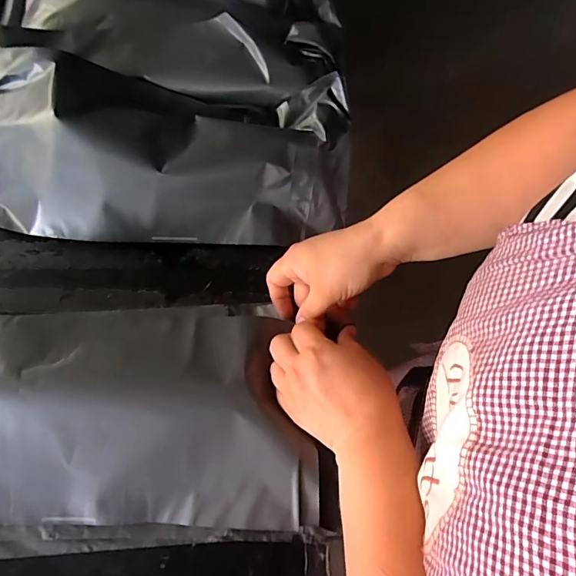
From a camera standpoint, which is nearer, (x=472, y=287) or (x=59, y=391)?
(x=472, y=287)

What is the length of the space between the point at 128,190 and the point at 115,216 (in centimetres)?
3.4

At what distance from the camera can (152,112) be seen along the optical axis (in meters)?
0.489

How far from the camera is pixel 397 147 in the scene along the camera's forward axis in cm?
132.3

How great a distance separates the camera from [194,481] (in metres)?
0.371

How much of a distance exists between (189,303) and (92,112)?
0.224m

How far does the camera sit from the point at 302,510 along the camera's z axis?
0.365 meters

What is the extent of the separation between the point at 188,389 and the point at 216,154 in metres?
0.249

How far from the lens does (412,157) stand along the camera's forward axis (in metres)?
1.340

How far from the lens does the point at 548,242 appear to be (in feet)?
0.753

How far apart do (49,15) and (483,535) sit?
0.710m

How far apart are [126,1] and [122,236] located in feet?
1.013

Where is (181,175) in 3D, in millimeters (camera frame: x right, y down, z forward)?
(-114, -119, 467)

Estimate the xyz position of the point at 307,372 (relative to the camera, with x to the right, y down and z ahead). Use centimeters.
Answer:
(1.6, 6.8, 34.2)

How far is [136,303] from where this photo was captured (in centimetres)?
48.1

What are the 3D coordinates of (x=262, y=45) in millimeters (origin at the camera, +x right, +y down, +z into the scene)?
(-28, -268, 491)

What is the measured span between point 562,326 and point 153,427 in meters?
0.317

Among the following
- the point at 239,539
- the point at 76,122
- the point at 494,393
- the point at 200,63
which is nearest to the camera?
the point at 494,393

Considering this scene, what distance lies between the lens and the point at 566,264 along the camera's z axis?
0.214 meters

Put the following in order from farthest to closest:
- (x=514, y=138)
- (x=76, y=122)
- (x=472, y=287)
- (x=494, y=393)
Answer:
(x=76, y=122) → (x=514, y=138) → (x=472, y=287) → (x=494, y=393)

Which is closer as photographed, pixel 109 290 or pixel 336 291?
pixel 336 291

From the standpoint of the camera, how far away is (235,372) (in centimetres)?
38.2

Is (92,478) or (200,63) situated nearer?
(92,478)
